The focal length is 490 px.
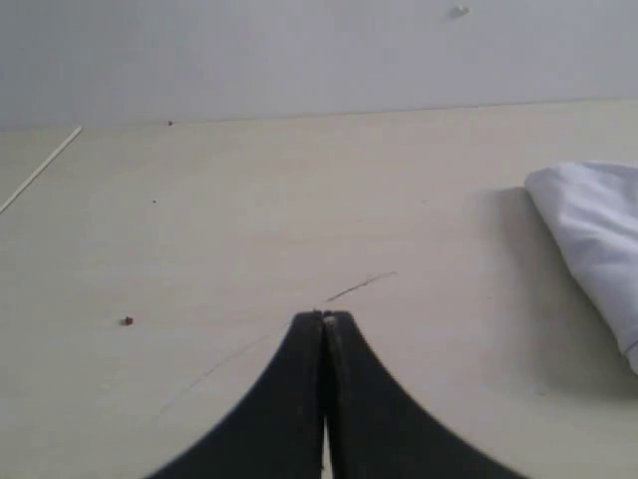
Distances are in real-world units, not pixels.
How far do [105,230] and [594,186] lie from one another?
17.31 inches

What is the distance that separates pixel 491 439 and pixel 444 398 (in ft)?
0.112

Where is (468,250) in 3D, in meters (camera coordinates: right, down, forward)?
(0.127, 0.028, 0.415)

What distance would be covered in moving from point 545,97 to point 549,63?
46 millimetres

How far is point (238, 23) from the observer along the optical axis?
60.2 cm

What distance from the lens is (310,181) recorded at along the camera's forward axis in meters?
0.533

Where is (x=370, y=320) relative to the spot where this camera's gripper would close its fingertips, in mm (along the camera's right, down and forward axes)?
(37, 43, 237)

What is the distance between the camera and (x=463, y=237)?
1.414ft

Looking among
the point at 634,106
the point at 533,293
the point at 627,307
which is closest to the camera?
the point at 627,307

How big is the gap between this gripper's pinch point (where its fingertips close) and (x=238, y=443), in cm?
5.5

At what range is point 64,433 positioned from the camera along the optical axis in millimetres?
300

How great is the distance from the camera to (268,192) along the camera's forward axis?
519mm

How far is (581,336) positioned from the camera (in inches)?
13.10

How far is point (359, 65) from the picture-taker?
2.062ft

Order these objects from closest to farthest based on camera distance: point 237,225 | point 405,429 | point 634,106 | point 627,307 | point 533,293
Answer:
point 405,429
point 627,307
point 533,293
point 237,225
point 634,106

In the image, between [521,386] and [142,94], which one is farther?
[142,94]

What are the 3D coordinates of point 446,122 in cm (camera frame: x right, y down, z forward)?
(16.6, -12.2, 63.2)

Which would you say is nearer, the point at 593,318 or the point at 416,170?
the point at 593,318

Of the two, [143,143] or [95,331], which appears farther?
[143,143]

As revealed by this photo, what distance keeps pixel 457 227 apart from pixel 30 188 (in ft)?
1.532

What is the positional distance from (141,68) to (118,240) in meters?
0.284

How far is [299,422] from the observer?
2.83 inches

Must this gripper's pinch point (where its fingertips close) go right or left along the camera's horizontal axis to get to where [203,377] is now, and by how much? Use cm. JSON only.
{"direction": "left", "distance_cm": 7.7}

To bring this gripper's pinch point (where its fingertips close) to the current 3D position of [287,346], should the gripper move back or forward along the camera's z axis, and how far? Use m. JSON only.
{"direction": "back", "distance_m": 0.023}

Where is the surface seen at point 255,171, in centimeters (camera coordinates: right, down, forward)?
(-7.0, -5.3, 56.1)

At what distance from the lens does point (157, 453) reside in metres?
0.285

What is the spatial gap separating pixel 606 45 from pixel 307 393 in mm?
672
